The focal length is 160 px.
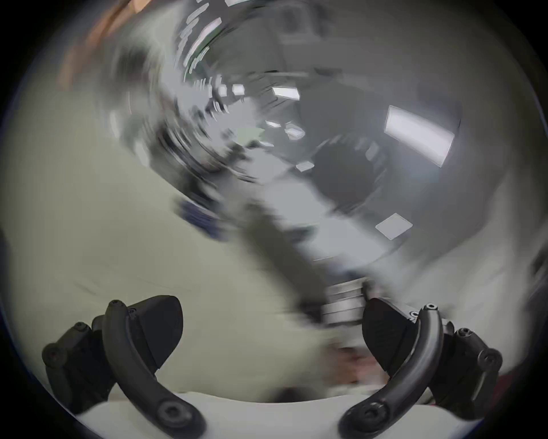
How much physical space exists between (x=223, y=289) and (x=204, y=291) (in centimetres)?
9.9

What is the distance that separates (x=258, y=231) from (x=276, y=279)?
0.551 m

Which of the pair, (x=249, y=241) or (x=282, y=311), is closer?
(x=282, y=311)

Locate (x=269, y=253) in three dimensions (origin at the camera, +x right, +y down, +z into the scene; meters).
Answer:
(-0.036, 0.283, 1.375)

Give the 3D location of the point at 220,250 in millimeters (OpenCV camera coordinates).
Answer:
(-295, 168, 859)

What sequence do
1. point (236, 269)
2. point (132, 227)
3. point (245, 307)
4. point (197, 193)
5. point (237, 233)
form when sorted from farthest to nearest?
point (197, 193) > point (237, 233) > point (236, 269) > point (245, 307) > point (132, 227)

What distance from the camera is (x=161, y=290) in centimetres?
33.5

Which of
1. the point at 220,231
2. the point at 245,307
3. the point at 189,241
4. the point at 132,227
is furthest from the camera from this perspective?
the point at 220,231

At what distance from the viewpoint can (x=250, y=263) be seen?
102.0cm

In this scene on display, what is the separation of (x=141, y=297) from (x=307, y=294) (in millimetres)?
1072

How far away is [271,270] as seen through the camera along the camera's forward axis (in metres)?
1.207

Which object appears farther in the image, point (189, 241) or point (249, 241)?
point (249, 241)

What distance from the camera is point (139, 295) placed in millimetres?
264

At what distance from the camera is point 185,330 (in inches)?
11.38

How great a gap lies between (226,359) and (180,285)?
250 millimetres

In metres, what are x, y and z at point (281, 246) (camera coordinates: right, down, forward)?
(0.063, 0.218, 1.347)

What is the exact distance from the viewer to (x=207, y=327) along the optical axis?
347mm

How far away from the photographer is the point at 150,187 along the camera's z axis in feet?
2.361

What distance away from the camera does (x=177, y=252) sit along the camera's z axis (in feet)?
1.746

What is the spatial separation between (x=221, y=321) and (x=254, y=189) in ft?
10.120

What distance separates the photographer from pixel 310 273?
1154mm

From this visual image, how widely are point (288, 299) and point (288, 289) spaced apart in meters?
0.154

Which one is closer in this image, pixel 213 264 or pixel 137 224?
pixel 137 224
